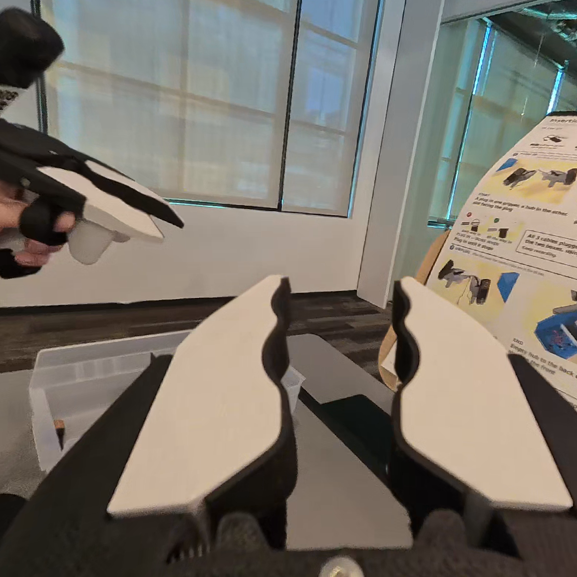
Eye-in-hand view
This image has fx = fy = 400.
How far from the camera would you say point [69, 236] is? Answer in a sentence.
The camera is separated from point [69, 236] by 34 cm.
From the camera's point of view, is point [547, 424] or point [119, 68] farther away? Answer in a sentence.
Ranking point [119, 68] and point [547, 424] by depth, the farther comes out as point [119, 68].
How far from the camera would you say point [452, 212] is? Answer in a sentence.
The camera depth at point [452, 212] is 441 cm.
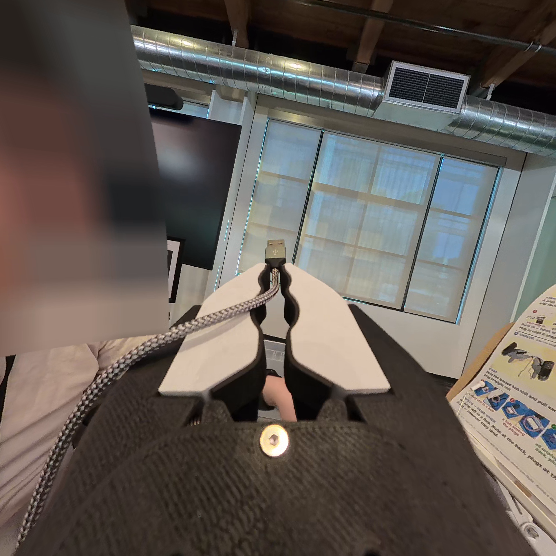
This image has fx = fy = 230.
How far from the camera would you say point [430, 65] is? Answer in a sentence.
The camera is separated from point [430, 65] by 249 cm.
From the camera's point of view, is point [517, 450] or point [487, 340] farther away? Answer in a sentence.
Ranking point [487, 340] and point [517, 450] by depth, the farther comes out as point [487, 340].
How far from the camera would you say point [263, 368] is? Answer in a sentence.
The camera depth at point [263, 368] is 8 cm.
